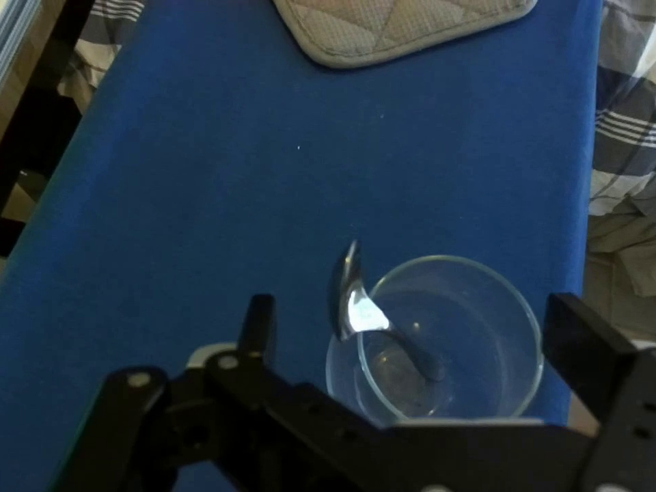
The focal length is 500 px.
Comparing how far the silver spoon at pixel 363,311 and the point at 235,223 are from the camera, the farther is the point at 235,223.
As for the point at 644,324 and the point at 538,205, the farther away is the point at 644,324.
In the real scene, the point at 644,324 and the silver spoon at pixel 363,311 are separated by 137 cm, point to point.
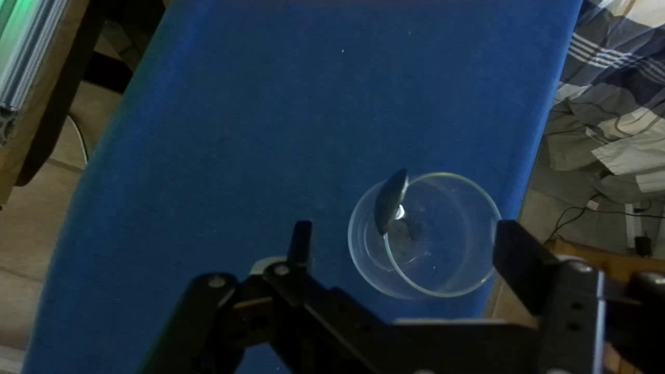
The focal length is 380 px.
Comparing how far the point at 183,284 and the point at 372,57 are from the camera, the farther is the point at 372,57.
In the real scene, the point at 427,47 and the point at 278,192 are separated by 19 cm, point to point.
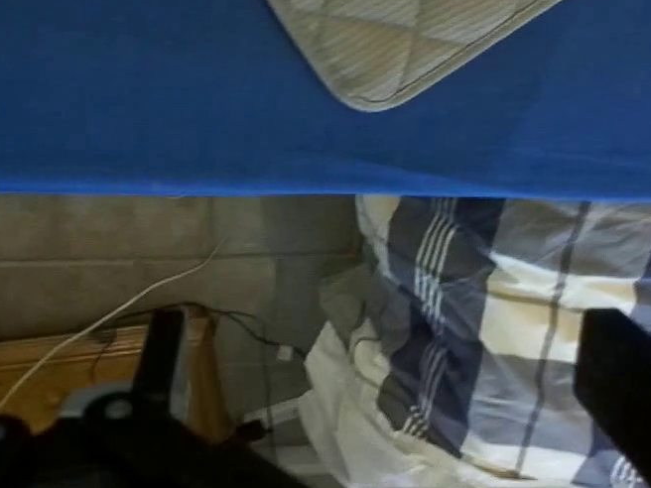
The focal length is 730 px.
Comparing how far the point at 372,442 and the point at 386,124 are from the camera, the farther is the point at 372,442.
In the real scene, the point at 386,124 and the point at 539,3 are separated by 11 cm, point to point.
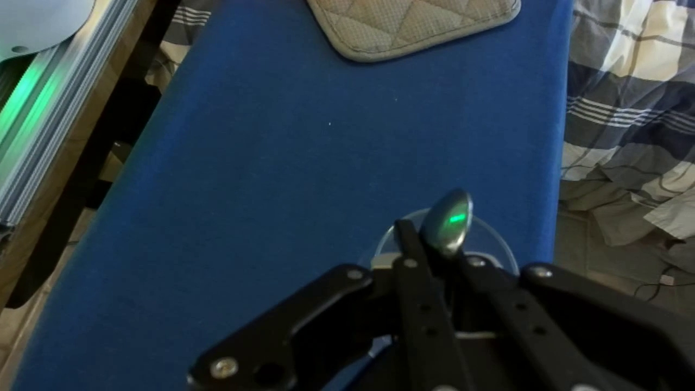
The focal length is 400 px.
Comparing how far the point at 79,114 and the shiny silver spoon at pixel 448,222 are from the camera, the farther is the point at 79,114.
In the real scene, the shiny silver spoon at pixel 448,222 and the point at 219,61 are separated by 28 cm, point to point.
